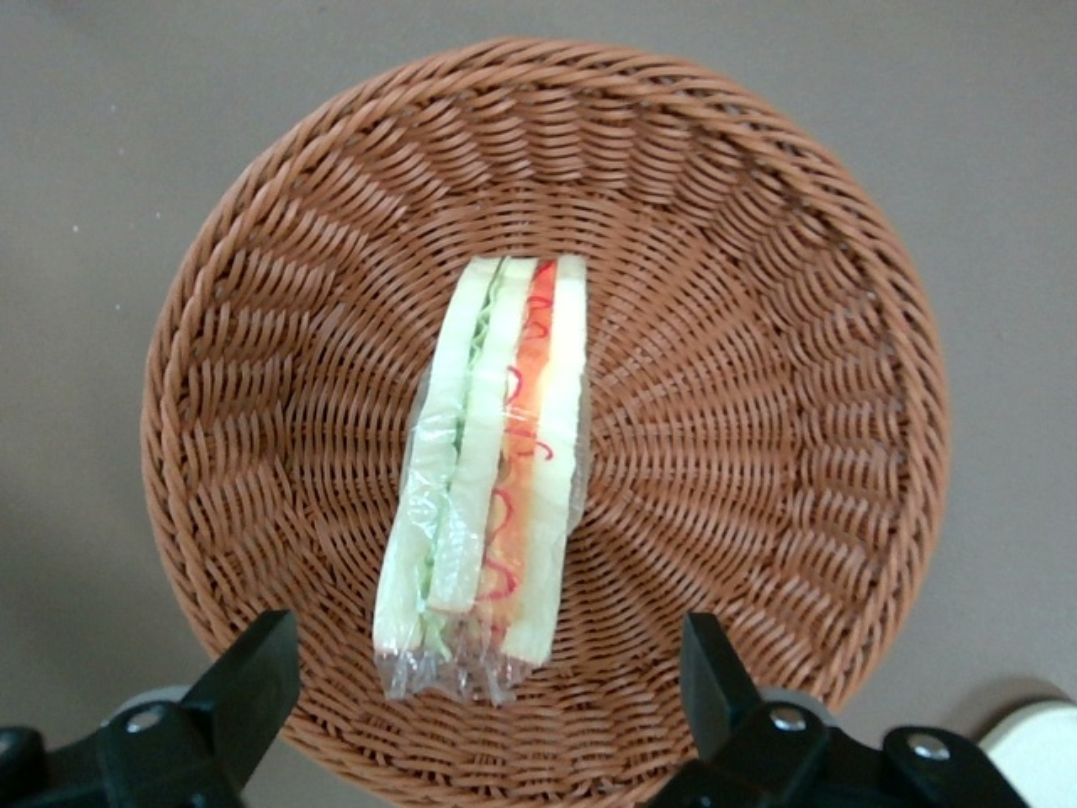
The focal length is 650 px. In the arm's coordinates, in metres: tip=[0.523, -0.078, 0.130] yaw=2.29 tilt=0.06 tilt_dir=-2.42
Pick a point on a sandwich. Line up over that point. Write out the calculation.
Sandwich: pixel (488, 470)
Going straight down, the gripper lands at: (496, 609)
Offset right in the picture ≈ -0.004 m
Offset up in the picture ≈ 0.032 m
Picture right, in the arm's axes = (cos(yaw), sin(yaw)) = (cos(2.29), sin(2.29)) = (-0.659, 0.752)
Picture up, in the arm's axes = (-sin(yaw), cos(yaw)) = (-0.752, -0.659)
Move = offset right * picture right + offset up * picture up = -0.004 * (-0.659, 0.752) + 0.032 * (-0.752, -0.659) = (-0.021, -0.024) m
Target = tip + move = (0.523, -0.078) + (-0.021, -0.024) = (0.502, -0.102) m
Length of the move = sqrt((-0.021)^2 + (-0.024)^2) = 0.032 m
Lined up to begin with (within 0.02 m)? 0.032 >= 0.02, so no
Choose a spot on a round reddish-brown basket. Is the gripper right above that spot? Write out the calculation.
Round reddish-brown basket: pixel (758, 421)
Going straight down, the gripper lands at: (496, 609)
Offset right in the picture ≈ 0.103 m
Offset up in the picture ≈ 0.035 m
Picture right, in the arm's axes = (cos(yaw), sin(yaw)) = (cos(2.29), sin(2.29)) = (-0.659, 0.752)
Picture up, in the arm's axes = (-sin(yaw), cos(yaw)) = (-0.752, -0.659)
Move = offset right * picture right + offset up * picture up = 0.103 * (-0.659, 0.752) + 0.035 * (-0.752, -0.659) = (-0.094, 0.054) m
Target = tip + move = (0.523, -0.078) + (-0.094, 0.054) = (0.429, -0.024) m
Length of the move = sqrt((-0.094)^2 + 0.054^2) = 0.108 m
Lined up (within 0.02 m)? 0.108 >= 0.02, so no
